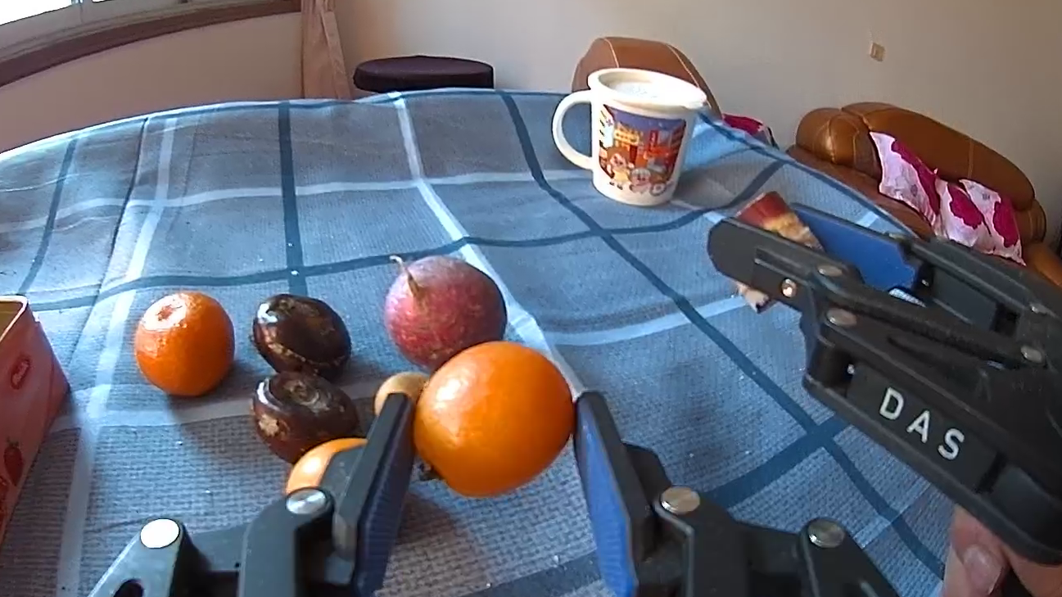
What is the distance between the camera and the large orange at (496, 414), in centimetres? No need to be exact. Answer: About 10 centimetres
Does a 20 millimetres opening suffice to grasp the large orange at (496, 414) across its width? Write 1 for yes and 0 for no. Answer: 0
